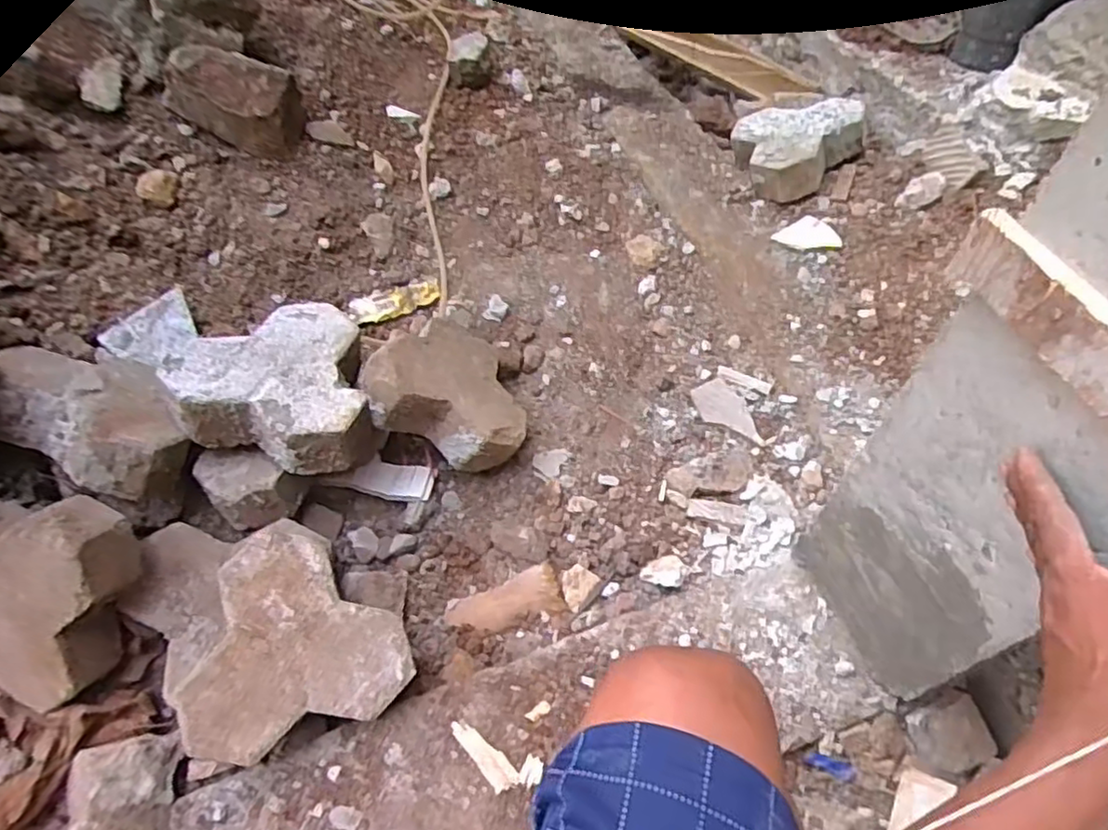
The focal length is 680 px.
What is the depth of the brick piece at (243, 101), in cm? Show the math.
Opposite edges: (164, 75), (305, 125)
True size ≈ 22.5 cm
Size in pixels = √((305 - 164)² + (125 - 75)²) = 150 px
Distance from the camera = focal length × true size / size in pixels = 680 × 22.5 / 150 = 102.0 cm
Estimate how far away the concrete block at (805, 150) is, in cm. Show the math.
Opposite edges: (731, 146), (863, 146)
True size ≈ 20.9 cm
Size in pixels = 863 - 731 = 132 px
Distance from the camera = focal length × true size / size in pixels = 680 × 20.9 / 132 = 107.7 cm
